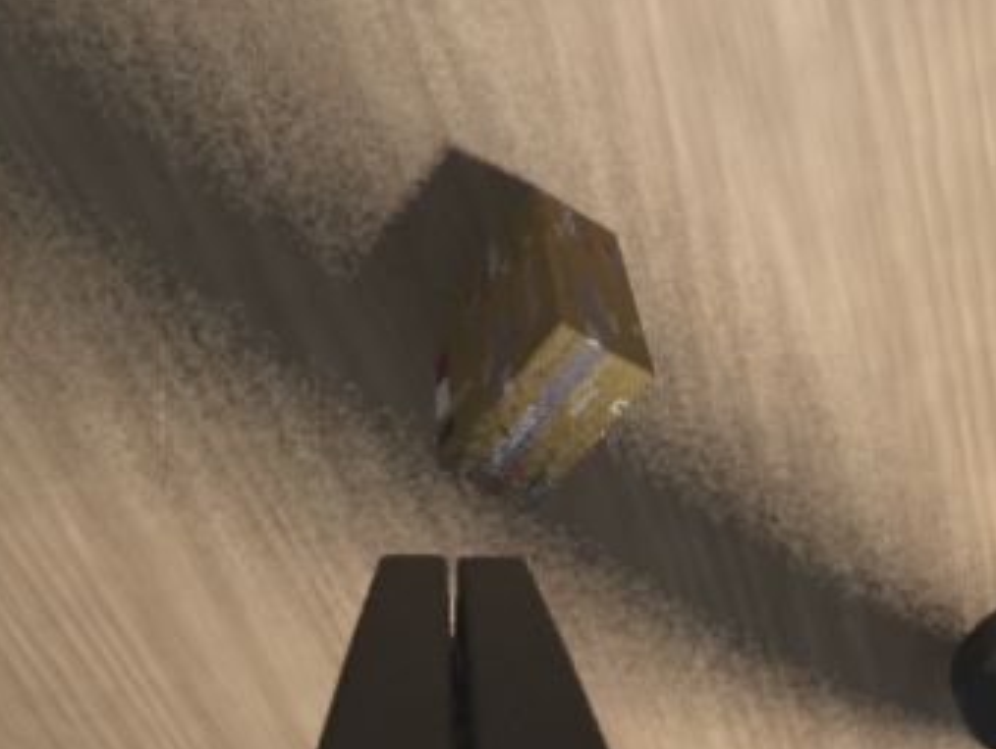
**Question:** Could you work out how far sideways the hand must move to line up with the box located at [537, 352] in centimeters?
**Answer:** For the box located at [537, 352]: 3.2 cm right.

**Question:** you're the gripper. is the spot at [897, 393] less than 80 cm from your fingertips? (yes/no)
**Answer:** yes

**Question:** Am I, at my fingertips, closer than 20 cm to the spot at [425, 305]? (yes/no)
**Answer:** no

